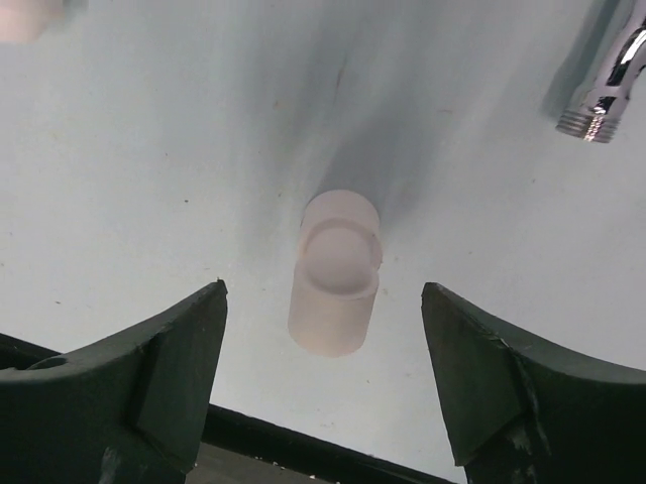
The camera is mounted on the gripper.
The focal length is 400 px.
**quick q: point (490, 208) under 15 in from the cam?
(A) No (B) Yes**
B

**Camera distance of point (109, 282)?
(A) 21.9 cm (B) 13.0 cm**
A

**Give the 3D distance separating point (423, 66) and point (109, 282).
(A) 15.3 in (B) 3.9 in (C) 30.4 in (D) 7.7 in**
D

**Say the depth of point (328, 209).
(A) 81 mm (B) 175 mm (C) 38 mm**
B

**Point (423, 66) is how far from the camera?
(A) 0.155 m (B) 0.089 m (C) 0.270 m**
A

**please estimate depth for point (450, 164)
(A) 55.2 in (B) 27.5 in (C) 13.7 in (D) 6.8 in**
D

